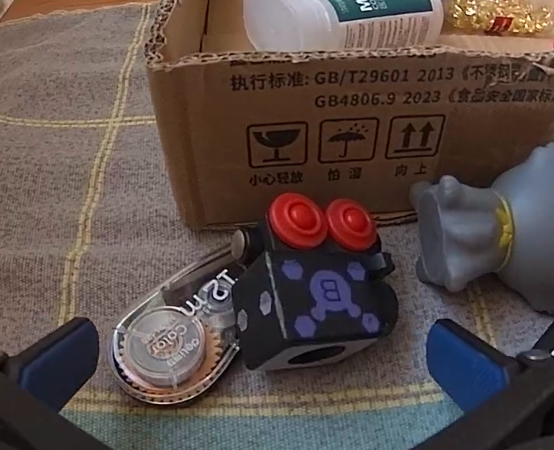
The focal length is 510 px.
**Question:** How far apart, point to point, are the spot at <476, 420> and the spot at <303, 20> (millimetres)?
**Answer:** About 176mm apart.

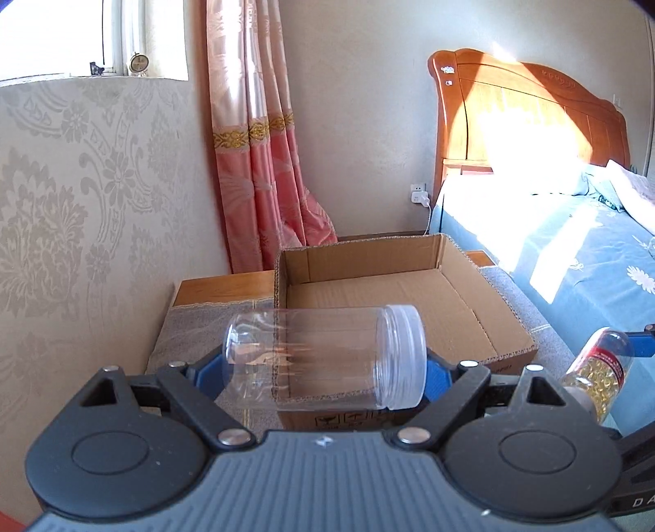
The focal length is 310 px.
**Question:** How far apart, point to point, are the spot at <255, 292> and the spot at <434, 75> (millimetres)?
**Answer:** About 1271mm apart.

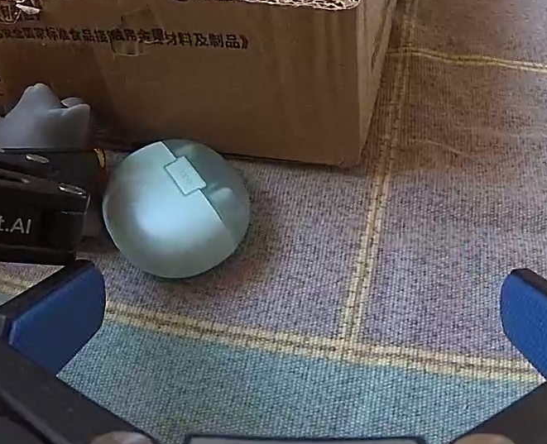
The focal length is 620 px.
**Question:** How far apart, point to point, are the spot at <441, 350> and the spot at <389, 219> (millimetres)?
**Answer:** About 55mm apart.

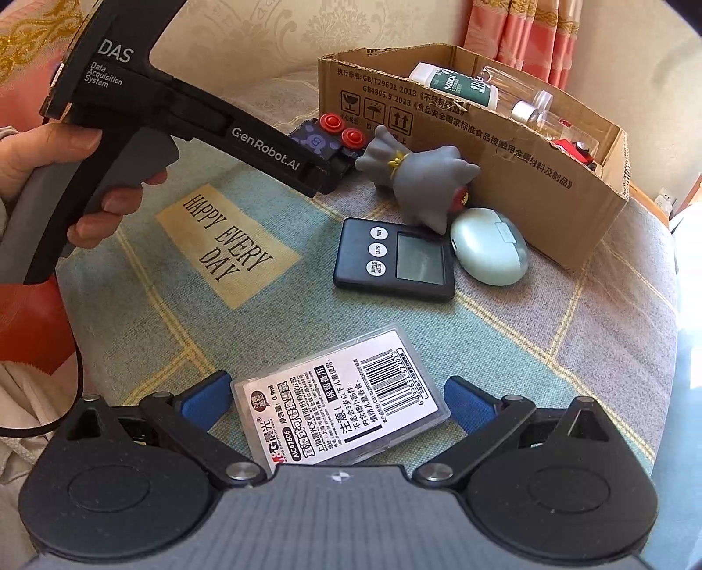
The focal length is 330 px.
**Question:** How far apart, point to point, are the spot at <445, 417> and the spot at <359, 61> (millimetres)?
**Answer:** About 294mm apart.

